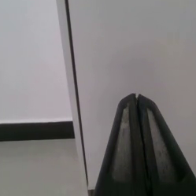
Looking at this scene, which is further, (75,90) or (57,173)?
(57,173)

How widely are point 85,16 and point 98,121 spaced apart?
0.164 metres

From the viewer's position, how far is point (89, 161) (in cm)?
46.1

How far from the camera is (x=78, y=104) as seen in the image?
1.209 ft

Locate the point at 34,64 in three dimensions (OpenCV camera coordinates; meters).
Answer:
(-0.158, -0.084, 0.666)

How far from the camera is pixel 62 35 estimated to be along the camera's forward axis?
0.976ft

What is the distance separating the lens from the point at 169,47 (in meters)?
0.319

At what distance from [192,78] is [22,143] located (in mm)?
623

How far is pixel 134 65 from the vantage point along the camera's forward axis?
13.10 inches

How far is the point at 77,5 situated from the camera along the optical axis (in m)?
0.279

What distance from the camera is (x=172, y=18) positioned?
11.59 inches

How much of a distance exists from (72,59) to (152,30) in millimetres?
101

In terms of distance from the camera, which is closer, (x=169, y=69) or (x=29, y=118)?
(x=169, y=69)

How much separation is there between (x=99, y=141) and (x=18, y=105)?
404mm

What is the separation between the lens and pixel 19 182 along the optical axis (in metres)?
0.724

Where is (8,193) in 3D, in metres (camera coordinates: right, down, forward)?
(-0.241, 0.257, 0.700)

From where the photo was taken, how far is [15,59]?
2.155ft

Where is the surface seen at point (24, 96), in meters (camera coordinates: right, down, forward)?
(-0.201, -0.003, 0.733)

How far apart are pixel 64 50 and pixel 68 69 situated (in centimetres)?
2.6

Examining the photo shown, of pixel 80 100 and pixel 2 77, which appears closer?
pixel 80 100

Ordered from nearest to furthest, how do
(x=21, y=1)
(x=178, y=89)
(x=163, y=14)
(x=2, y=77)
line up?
1. (x=163, y=14)
2. (x=178, y=89)
3. (x=21, y=1)
4. (x=2, y=77)

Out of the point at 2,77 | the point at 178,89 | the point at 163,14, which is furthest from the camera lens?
the point at 2,77

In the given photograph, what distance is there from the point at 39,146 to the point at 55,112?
130 millimetres
